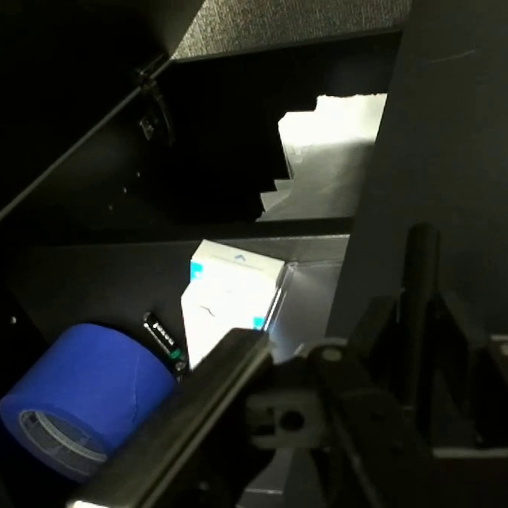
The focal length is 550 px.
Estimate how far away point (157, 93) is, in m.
0.622
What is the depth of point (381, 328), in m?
0.147
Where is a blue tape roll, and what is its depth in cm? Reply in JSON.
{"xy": [75, 407], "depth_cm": 38.4}
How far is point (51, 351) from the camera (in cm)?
42.7
